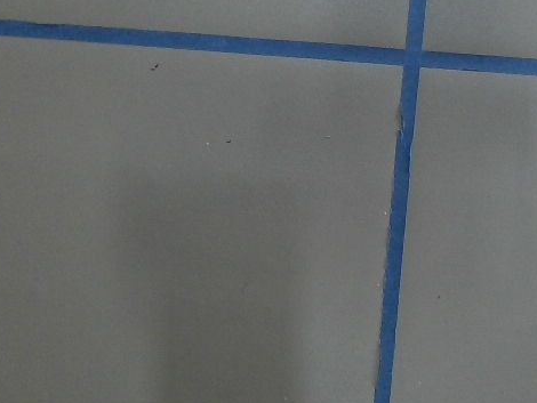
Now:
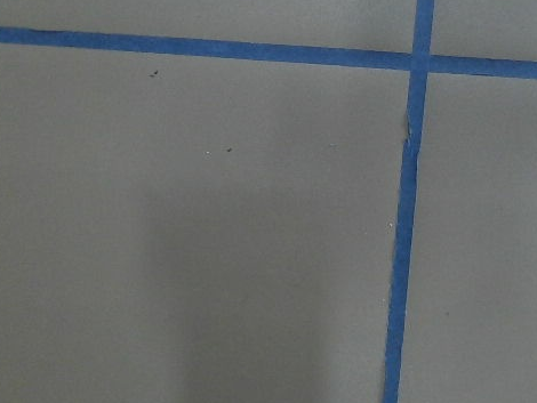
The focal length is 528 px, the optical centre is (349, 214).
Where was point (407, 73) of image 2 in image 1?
[400, 68]
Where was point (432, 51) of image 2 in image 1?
[424, 47]
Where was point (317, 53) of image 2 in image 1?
[313, 48]
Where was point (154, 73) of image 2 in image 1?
[155, 66]
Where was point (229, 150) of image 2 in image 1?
[228, 141]
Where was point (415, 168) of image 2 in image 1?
[408, 159]
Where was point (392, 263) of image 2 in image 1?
[386, 249]
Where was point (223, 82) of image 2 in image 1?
[222, 76]
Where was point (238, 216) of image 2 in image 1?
[237, 205]
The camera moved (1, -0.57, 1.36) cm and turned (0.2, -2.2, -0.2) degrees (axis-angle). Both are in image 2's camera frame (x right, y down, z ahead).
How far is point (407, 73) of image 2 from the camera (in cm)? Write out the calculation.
Match in image 1: (400, 68)
Lens distortion: small
With the camera's turn undone = (400, 68) rotated by (-0.2, 2.2, 0.2) degrees = (421, 70)
Disparity in x = 421 − 407 = 14 px
Pixels from centre = 421 − 349 = 72 px
Depth = (focal length × move right − pixels from centre × move ahead) ÷ disparity = (528 × 1 − 72 × 1.36) ÷ 14 = (528 − 97.92) ÷ 14 = 430.08 ÷ 14 = 30.7 cm
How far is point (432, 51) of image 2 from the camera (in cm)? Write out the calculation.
Match in image 1: (424, 47)
Lens distortion: small
With the camera's turn undone = (424, 47) rotated by (-0.2, 2.2, 0.2) degrees = (445, 48)
Disparity in x = 445 − 432 = 13 px
Pixels from centre = 445 − 349 = 96 px
Depth = (focal length × move right − pixels from centre × move ahead) ÷ disparity = (528 × 1 − 96 × 1.36) ÷ 13 = (528 − 130.56) ÷ 13 = 397.44 ÷ 13 = 30.6 cm
